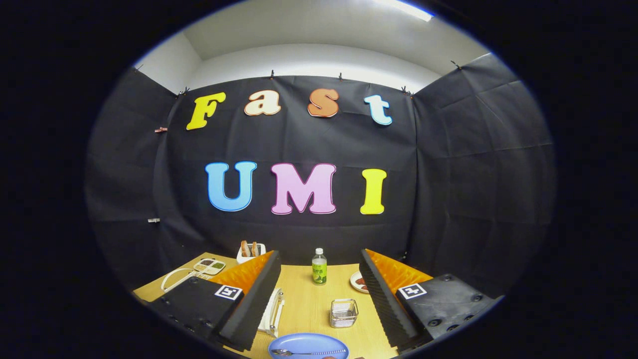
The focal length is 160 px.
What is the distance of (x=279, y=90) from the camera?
841mm

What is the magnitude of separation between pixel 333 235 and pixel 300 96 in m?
0.96

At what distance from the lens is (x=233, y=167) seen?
0.78 m

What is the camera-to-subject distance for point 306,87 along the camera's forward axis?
2.858 ft

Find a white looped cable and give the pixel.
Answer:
[177,278]

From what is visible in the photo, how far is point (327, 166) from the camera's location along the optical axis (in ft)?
2.83

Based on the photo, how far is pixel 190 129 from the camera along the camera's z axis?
73.0cm

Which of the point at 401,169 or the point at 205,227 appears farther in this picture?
the point at 401,169

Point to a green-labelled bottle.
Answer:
[319,267]

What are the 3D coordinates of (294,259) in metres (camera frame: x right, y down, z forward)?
(-0.160, 0.468, 0.815)

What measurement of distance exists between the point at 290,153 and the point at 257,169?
0.20 metres

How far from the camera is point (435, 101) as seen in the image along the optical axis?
0.77 metres

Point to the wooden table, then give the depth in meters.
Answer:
(304,299), 0.476 meters

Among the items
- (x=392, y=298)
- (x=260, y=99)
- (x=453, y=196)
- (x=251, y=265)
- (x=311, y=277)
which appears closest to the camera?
(x=392, y=298)

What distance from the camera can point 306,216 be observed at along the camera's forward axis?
2.741ft

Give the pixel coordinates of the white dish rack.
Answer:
[272,310]

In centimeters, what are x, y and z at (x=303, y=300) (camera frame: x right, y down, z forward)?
(-7.3, 49.6, 46.8)

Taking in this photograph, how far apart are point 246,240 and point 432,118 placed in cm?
144.1

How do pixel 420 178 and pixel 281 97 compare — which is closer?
pixel 281 97

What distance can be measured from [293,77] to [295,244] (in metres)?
1.20

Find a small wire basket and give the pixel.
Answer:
(344, 312)

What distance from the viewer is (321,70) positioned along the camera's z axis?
3.008 feet

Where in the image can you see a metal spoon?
[304,353]
